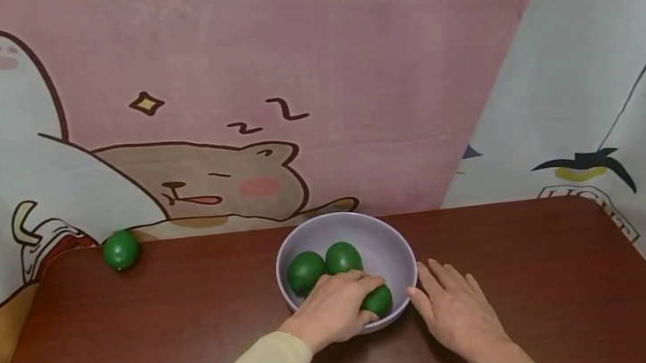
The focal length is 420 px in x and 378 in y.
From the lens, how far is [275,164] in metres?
0.611

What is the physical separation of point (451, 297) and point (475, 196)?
0.275m

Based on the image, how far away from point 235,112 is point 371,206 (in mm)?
346

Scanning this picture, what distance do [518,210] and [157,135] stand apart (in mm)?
636

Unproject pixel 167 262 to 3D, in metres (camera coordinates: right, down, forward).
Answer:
(-0.283, 0.163, 0.747)

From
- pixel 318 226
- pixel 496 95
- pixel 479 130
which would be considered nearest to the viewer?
pixel 496 95

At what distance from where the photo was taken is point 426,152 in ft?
2.087

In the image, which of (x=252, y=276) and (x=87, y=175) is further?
(x=252, y=276)

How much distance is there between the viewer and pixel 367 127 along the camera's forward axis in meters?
0.566

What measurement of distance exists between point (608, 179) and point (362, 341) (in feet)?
1.652

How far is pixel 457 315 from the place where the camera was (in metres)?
0.532

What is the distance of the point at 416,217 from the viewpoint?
78.9 centimetres

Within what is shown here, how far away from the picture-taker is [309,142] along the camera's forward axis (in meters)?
0.577

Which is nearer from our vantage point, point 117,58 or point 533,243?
point 117,58

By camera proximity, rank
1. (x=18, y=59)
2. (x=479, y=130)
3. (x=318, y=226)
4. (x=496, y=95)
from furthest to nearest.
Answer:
1. (x=318, y=226)
2. (x=479, y=130)
3. (x=496, y=95)
4. (x=18, y=59)

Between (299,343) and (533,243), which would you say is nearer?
(299,343)

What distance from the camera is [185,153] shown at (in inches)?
22.18

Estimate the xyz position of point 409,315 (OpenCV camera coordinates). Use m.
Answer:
(0.128, 0.219, 0.646)

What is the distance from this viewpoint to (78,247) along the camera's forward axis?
0.767m

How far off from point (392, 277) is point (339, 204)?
0.514 ft

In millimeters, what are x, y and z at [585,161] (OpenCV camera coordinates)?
(425, -37, 715)

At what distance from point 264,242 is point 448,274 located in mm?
325

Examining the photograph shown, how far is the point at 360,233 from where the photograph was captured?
2.243 feet
